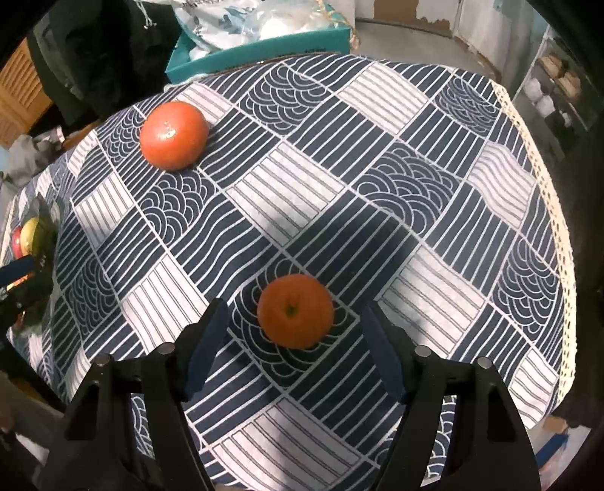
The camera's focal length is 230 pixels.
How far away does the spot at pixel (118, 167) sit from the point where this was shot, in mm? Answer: 213 millimetres.
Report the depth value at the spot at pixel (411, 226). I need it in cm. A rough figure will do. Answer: 16 centimetres.
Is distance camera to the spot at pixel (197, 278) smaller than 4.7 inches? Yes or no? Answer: No.
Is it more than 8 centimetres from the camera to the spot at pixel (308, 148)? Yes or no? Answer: Yes.
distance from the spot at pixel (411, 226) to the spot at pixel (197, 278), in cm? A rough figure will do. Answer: 17 centimetres.
